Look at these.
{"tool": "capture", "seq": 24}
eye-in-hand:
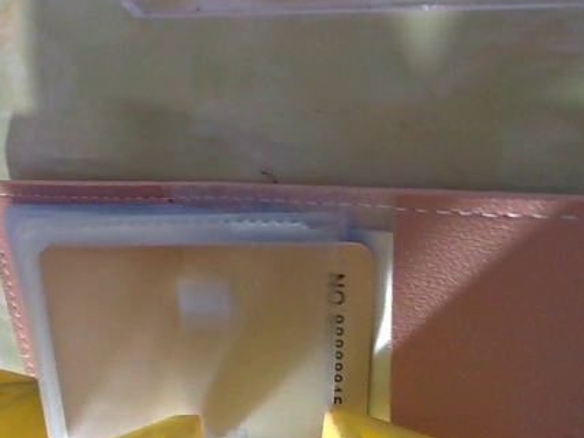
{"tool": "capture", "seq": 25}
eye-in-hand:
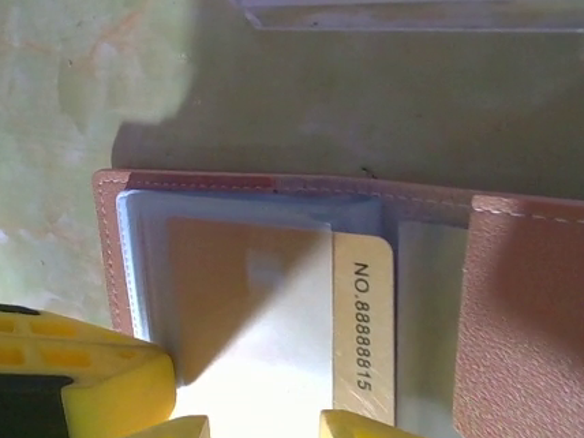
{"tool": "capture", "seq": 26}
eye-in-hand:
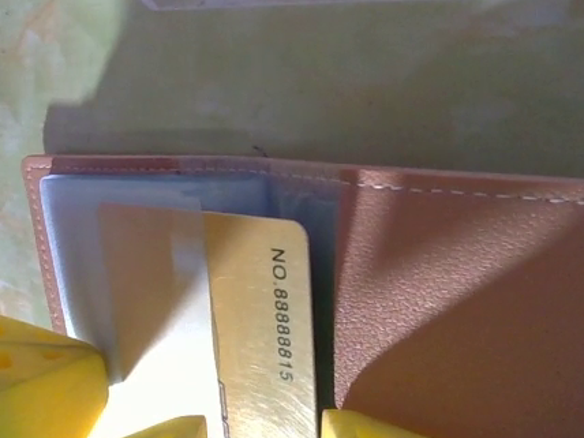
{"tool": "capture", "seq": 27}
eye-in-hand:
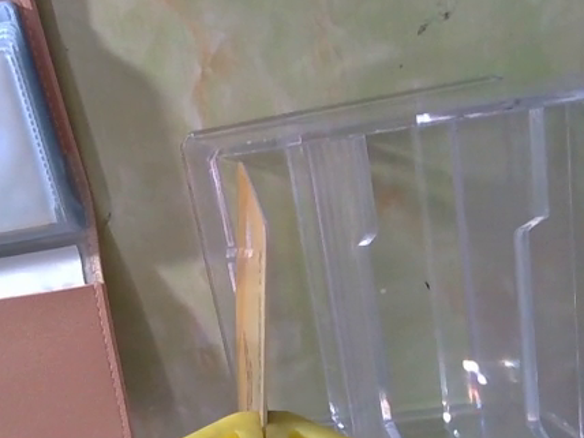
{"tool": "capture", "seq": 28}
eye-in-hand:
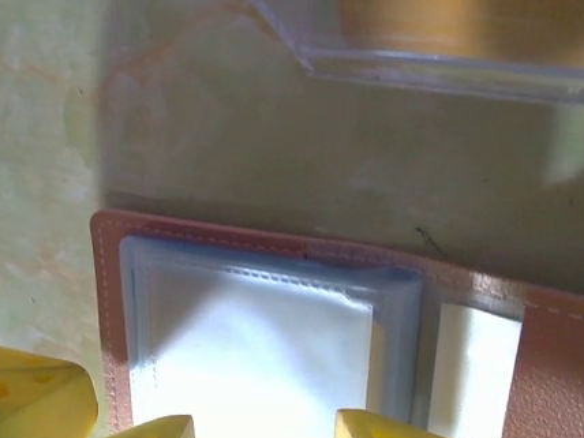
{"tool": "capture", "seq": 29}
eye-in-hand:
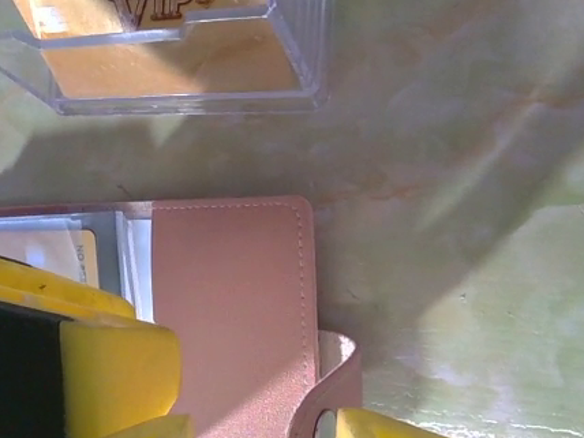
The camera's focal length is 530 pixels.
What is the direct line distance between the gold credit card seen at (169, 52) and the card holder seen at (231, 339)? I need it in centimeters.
8.9 cm

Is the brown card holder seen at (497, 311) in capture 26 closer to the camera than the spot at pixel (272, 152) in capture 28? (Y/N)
Y

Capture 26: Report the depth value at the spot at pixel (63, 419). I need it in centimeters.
10.9 cm

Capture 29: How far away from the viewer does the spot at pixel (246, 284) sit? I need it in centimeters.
16.3 cm

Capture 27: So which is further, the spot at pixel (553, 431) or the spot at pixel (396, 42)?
the spot at pixel (553, 431)

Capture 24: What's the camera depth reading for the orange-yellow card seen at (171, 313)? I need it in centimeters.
9.8 cm

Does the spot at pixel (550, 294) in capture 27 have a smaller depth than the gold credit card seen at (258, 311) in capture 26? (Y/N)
N

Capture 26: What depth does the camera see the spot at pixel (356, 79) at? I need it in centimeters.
9.0 cm

